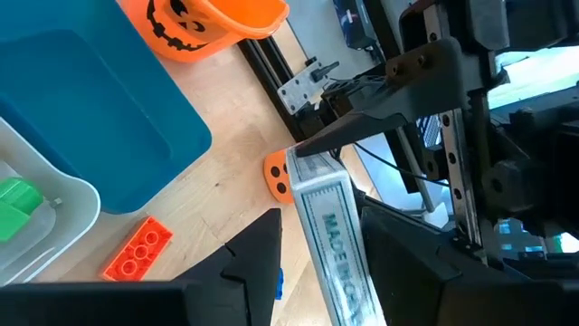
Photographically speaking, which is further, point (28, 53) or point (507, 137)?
point (28, 53)

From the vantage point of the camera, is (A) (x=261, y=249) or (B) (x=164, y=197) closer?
(A) (x=261, y=249)

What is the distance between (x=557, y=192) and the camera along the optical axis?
12.8 centimetres

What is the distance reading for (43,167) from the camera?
0.696 feet

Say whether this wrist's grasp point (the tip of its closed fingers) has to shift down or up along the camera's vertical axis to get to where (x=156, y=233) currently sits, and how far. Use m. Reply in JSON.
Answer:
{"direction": "down", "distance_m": 0.048}

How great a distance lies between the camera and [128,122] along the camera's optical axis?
0.316 m

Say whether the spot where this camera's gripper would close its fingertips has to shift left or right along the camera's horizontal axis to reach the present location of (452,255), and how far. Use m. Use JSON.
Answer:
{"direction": "right", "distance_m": 0.027}

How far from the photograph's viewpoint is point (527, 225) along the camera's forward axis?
5.39 inches

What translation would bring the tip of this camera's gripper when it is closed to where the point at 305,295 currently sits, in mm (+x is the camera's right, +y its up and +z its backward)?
(11, -184, -349)

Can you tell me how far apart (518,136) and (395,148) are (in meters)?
0.717

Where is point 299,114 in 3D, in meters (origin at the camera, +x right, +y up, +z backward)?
(0.014, 0.091, -0.517)

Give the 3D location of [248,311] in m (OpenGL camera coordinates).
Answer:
(-0.009, -0.030, -0.061)

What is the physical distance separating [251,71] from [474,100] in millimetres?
403

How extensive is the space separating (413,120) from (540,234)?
78 mm

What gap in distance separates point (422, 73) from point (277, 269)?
10.4cm

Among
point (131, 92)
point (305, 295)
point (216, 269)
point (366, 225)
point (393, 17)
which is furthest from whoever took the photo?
point (393, 17)

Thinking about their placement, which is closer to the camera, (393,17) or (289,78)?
(289,78)

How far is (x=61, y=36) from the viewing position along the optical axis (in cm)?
28.2

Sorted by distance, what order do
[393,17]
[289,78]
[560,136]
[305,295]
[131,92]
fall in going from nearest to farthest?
[560,136] < [131,92] < [305,295] < [289,78] < [393,17]

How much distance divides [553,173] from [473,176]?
0.102 feet

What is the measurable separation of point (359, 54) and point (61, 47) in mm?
3087

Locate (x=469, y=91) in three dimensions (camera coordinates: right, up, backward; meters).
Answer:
(0.084, 0.035, -0.137)

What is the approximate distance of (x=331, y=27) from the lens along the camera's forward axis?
269.8 cm

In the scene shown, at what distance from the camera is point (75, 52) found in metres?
0.290

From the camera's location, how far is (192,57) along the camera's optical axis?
36.3 centimetres

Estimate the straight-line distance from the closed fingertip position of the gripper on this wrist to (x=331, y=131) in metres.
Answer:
0.046

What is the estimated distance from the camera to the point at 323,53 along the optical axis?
2.475 metres
